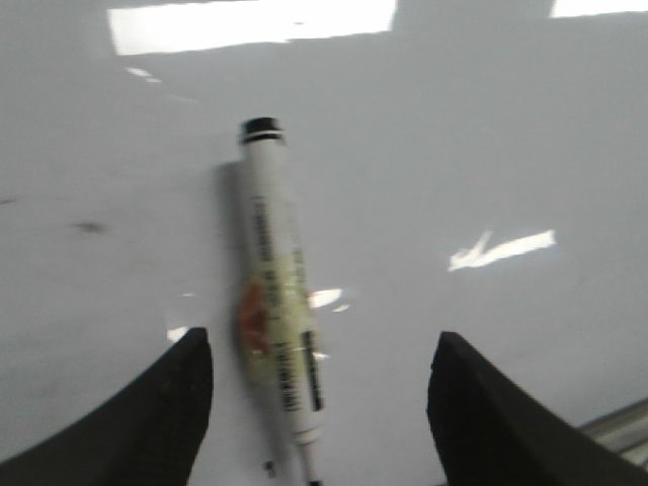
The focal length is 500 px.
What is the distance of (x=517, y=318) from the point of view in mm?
241

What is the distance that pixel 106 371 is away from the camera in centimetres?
17.7

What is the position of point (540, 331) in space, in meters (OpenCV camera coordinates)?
(0.105, 0.053, 0.245)

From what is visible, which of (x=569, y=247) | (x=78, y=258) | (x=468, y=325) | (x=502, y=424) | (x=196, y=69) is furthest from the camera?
(x=569, y=247)

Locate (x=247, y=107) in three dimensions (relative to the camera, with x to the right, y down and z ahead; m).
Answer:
(-0.032, -0.047, 0.205)

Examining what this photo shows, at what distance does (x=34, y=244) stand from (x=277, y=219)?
8.4cm

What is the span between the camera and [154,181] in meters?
0.190

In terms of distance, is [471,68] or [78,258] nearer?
[78,258]

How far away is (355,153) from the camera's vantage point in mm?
221

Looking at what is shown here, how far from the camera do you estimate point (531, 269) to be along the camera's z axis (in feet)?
0.811

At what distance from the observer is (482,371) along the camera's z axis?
0.312 ft

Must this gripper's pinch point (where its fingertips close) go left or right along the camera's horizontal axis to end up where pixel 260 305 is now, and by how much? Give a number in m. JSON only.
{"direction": "left", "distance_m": 0.024}

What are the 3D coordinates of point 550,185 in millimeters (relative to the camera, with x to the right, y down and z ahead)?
(115, -19, 257)

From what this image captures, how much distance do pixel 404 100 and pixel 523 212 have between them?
8.2 cm

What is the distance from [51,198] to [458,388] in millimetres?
152

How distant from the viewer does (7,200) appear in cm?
17.3

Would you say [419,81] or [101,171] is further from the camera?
[419,81]

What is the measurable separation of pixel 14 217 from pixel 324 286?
116mm

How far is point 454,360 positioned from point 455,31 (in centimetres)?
19.3

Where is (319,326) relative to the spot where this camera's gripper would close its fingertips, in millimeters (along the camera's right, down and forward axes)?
(-2, 10, 90)

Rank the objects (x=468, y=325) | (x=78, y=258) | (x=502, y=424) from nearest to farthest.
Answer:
(x=502, y=424) → (x=78, y=258) → (x=468, y=325)

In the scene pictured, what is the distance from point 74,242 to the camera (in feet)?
0.585

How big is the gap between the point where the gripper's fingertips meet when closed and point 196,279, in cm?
9.0

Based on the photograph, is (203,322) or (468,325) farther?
(468,325)

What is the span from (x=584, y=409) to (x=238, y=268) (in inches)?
7.34

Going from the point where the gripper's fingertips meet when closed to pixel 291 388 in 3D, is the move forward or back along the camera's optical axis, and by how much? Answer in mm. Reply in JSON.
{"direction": "forward", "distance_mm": 63}

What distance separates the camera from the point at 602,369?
256 mm
